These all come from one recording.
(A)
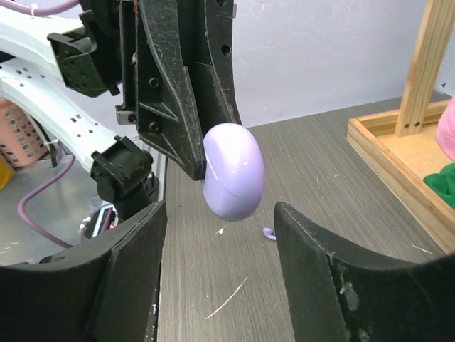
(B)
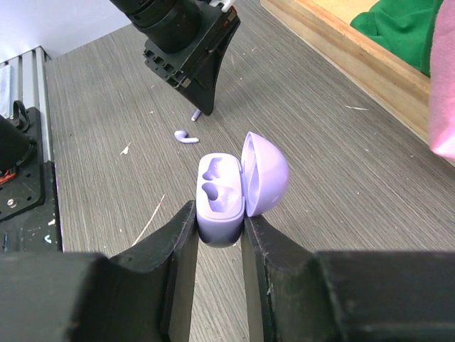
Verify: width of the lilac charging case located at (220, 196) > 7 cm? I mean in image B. no
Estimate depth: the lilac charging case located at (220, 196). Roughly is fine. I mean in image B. Around 12 cm.
